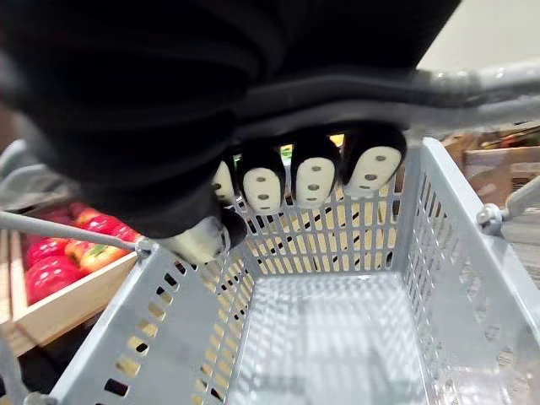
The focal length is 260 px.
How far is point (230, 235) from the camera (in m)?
0.106
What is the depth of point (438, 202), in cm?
19.1
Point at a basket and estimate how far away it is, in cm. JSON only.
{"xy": [380, 299], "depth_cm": 32.1}
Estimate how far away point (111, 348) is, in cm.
16.5
